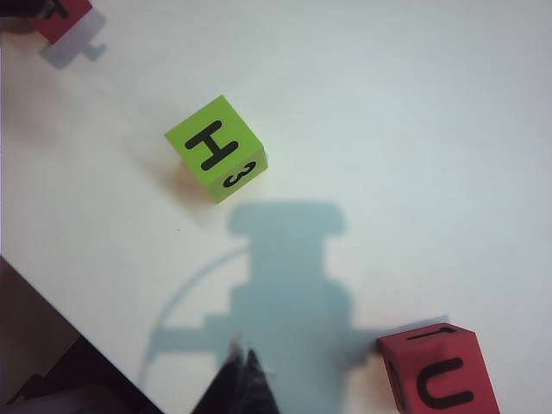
Of the red block at (437, 374) and the green block at (221, 151), the more remote from the camera is the green block.
To fit around the green block at (221, 151), the fingers should spread 50 mm.
Taking depth into account, the red block at (437, 374) and the green block at (221, 151) are 198 mm apart.
